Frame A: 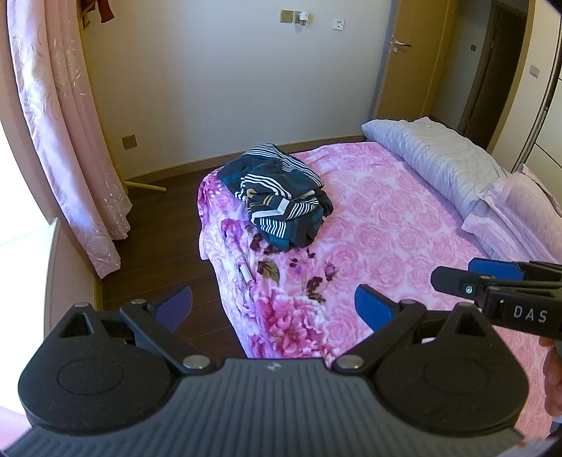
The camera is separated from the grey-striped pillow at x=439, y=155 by 87 centimeters.
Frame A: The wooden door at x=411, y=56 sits 181 centimeters from the camera.
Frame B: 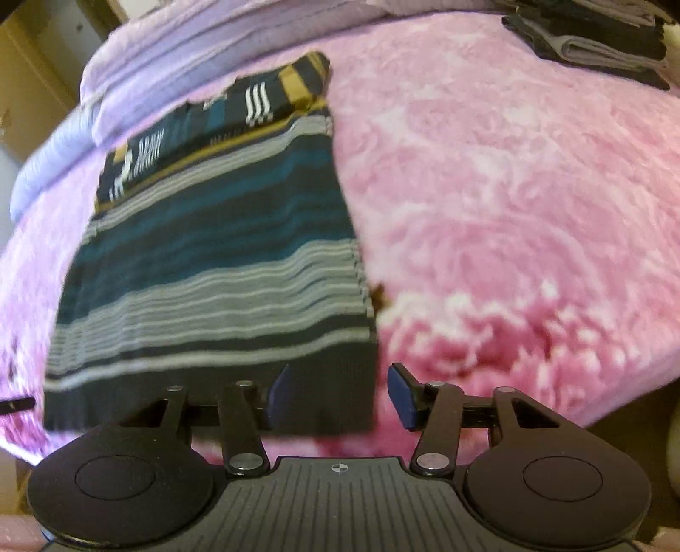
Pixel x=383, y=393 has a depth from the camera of 18 centimeters.
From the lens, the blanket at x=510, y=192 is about 23 centimeters away.
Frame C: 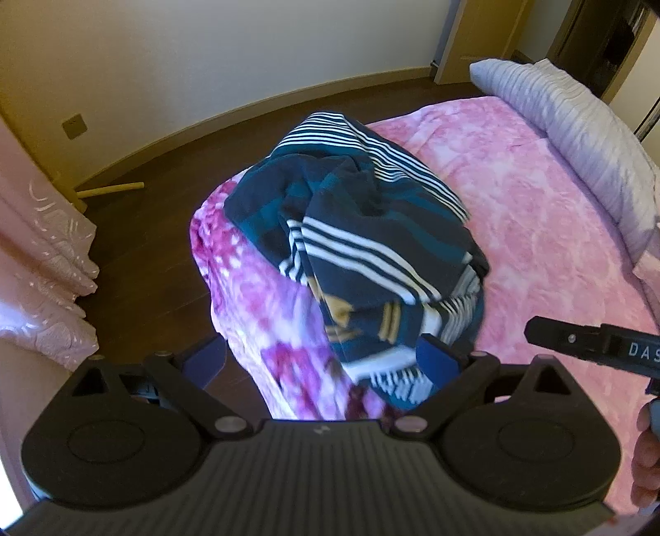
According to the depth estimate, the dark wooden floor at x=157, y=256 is 88 centimeters from the camera.
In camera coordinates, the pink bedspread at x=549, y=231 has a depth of 48 centimeters.
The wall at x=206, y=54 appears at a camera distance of 81 centimeters.
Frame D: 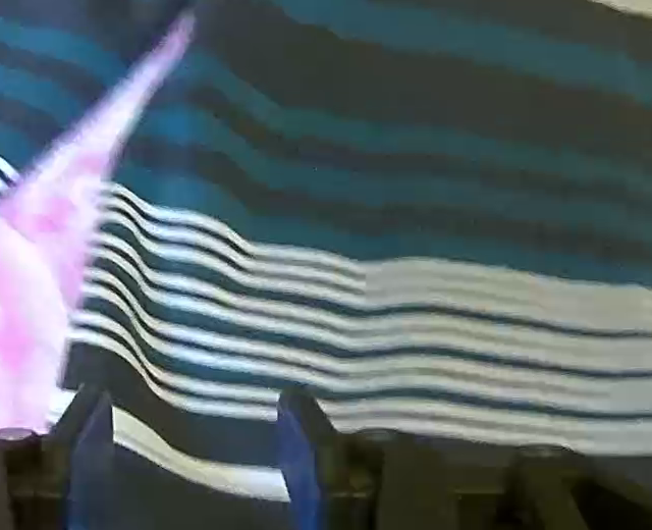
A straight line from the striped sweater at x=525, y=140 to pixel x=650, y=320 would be 9 centimeters long.
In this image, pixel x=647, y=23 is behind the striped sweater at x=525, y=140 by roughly 5 centimeters.
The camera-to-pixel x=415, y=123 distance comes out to 28 centimeters.
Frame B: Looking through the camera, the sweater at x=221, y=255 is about 27 centimeters away.
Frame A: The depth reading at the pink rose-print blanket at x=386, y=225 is 77 centimeters.
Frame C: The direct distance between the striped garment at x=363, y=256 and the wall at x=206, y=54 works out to 97 centimeters.
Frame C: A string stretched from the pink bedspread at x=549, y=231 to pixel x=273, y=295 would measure 52 centimeters.
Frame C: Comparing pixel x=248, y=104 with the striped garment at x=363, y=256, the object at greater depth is pixel x=248, y=104.
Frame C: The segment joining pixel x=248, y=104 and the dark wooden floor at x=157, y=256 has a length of 70 centimeters.
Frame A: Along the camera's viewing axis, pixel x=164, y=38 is 97 centimeters out.
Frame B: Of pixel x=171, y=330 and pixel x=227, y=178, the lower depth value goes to pixel x=171, y=330.
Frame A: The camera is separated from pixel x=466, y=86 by 202 centimeters.
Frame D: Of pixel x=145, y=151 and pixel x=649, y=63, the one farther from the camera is pixel x=649, y=63.
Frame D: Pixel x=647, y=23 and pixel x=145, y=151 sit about 25 centimeters from each other.
